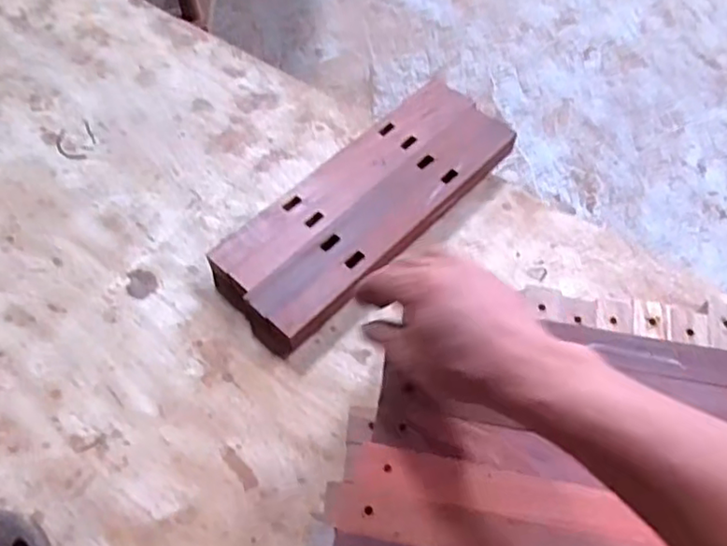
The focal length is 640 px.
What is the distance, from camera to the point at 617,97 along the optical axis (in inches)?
66.25

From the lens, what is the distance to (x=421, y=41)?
179.1 cm

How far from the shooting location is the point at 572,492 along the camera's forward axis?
0.421m

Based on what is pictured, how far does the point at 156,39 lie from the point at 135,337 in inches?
15.45

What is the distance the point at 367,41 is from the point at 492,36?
35.3 cm

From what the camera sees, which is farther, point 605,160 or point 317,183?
point 605,160

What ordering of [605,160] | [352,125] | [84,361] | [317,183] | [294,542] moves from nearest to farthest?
[294,542], [84,361], [317,183], [352,125], [605,160]

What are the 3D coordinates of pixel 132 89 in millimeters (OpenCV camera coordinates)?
(-264, -210, 734)

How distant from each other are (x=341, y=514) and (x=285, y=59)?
5.074 feet

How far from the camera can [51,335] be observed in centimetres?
57.8

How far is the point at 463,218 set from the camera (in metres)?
0.649

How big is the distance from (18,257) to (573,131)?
1379 mm

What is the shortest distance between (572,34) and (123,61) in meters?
1.404

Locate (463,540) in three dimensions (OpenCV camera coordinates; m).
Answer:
(0.065, 0.173, 0.415)

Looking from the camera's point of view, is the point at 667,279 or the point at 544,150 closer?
the point at 667,279

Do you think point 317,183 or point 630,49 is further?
point 630,49

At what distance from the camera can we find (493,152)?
658 mm

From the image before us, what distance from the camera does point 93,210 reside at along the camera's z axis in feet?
2.125

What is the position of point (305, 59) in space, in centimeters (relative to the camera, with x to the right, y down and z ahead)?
(-16.0, -58.6, 176.1)

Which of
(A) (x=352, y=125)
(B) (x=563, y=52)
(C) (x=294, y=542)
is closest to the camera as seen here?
(C) (x=294, y=542)

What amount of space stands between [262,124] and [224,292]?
214 mm

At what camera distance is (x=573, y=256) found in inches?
24.56

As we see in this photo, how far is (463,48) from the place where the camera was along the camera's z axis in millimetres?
1788
